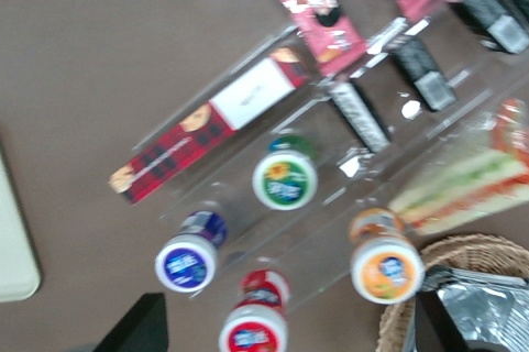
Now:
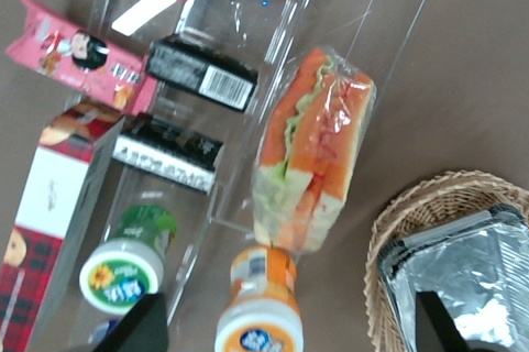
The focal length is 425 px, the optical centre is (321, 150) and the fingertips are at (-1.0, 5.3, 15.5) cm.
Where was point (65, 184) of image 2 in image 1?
[265, 93]
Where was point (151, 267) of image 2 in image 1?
[314, 184]
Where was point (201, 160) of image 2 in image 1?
[383, 129]
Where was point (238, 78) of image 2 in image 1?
[447, 89]
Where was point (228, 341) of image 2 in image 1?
[374, 258]
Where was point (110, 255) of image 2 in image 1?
[294, 159]
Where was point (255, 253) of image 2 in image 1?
[385, 213]
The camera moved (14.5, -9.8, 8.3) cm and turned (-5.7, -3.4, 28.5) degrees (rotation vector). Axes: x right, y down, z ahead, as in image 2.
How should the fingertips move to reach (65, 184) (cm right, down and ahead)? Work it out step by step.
Match in image 1: (265, 93)
Lens distortion: small
Without the rotation = (265, 93) rotated by (5.7, 3.4, -28.5) degrees = (258, 80)
Disparity in x = 258 - 65 = 193 px
Pixels from centre = 258 - 321 = -63 px
Depth = (focal length · move right - pixels from centre · move ahead) / disparity = (425 · 14.5 - (-63) · 8.3) / 193 = (6162.5 - (-522.9)) / 193 = 6685.4 / 193 = 34.6 cm
Right of the camera ≈ -21.1 cm
Down from the camera ≈ 2.8 cm
Offset = (right, down, depth) - fingertips = (-21.1, 2.8, 34.6) - (-1.0, 5.3, 15.5) = (-20.1, -2.5, 19.1) cm
If I closed now, would that point be between the fingertips? no
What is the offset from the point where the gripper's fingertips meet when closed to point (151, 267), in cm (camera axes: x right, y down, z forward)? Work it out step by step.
Match in image 1: (314, 184)
Lens distortion: small
Without the rotation = (314, 184) rotated by (5.7, 3.4, -28.5) degrees = (345, 136)
Disparity in x = 345 - 151 = 194 px
Pixels from centre = 345 - 321 = 24 px
Depth = (focal length · move right - pixels from centre · move ahead) / disparity = (425 · 14.5 - 24 · 8.3) / 194 = (6162.5 - 199.2) / 194 = 5963.3 / 194 = 30.7 cm
Right of the camera ≈ -12.4 cm
Down from the camera ≈ 8.6 cm
Offset = (right, down, depth) - fingertips = (-12.4, 8.6, 30.7) - (-1.0, 5.3, 15.5) = (-11.4, 3.3, 15.2) cm
If I closed now, would that point be between the fingertips? no
